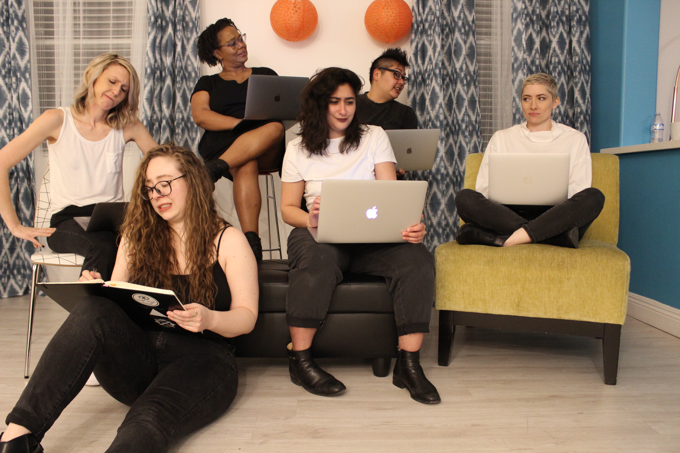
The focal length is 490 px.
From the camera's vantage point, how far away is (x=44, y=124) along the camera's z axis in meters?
1.88

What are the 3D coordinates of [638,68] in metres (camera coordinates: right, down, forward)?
(1.63, -0.86, 2.65)

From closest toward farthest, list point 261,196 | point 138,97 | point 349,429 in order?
point 349,429 < point 138,97 < point 261,196

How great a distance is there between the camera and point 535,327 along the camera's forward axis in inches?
67.3

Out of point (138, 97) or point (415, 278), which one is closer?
point (415, 278)

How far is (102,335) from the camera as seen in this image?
1158 mm

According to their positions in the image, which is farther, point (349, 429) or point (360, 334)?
point (360, 334)

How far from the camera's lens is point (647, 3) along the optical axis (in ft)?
8.57

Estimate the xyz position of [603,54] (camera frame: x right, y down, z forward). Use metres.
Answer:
(1.60, -1.04, 2.94)

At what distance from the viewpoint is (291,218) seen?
1.81m

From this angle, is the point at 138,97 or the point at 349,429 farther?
the point at 138,97

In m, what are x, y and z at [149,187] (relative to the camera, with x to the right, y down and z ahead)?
(-0.55, -0.11, 1.39)

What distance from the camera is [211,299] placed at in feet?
4.50

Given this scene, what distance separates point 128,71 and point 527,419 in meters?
1.92

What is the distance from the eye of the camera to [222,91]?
2.61 meters

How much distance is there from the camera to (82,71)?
3070 mm

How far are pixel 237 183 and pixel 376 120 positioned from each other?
0.85m

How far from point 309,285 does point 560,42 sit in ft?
8.37

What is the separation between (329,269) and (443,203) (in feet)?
5.68

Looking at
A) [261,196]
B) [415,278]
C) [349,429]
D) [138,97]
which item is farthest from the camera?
[261,196]

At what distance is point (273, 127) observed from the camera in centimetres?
235

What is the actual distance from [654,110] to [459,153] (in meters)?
1.09

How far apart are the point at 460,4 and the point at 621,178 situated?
4.74 ft
